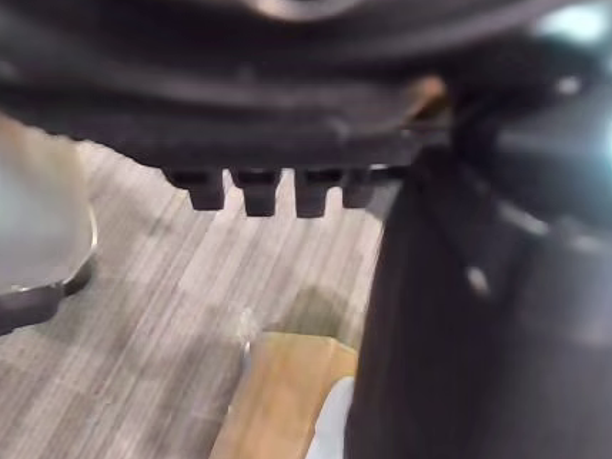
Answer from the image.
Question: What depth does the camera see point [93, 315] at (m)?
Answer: Somewhere near 0.556 m.

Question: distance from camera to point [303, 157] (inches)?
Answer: Somewhere near 2.7 in.

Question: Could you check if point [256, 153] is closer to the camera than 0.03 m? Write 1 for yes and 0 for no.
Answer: 0

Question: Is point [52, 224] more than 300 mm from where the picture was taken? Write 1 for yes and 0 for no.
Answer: 0

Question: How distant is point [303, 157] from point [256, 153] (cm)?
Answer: ~0.8 cm

